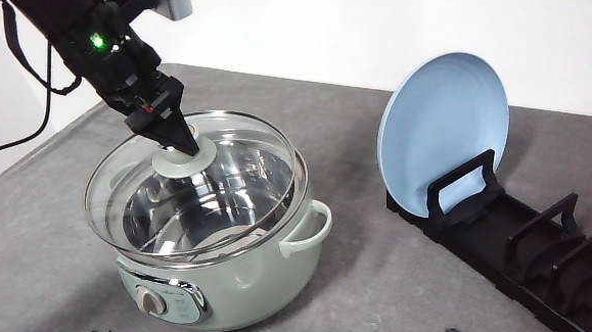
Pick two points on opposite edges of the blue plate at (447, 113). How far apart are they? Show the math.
Physical size ≈ 19.3 cm
Edge pixels: (380, 171), (503, 87)
Size in pixels = √((503 - 380)² + (171 - 87)²) = 149 px
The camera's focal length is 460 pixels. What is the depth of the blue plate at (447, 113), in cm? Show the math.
Distance from the camera = focal length · physical size / size in pixels = 460 · 19.3 / 149 = 59.6 cm
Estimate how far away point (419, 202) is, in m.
0.594
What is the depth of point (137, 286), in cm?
49.3
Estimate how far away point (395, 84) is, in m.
0.854
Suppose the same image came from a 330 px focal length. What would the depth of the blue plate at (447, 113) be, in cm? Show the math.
Distance from the camera = focal length · physical size / size in pixels = 330 · 19.3 / 149 = 42.7 cm
